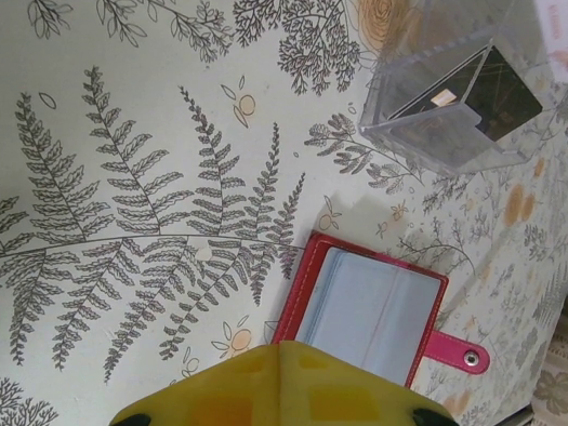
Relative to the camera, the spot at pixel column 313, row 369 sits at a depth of 7.8 centimetres.
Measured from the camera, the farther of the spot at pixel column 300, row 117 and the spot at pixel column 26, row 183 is the spot at pixel column 300, row 117.
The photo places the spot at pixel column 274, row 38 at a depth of 15.7 centimetres.
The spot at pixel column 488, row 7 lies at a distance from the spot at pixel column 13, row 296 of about 21.1 centimetres.
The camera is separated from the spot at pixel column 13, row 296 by 11.7 centimetres.
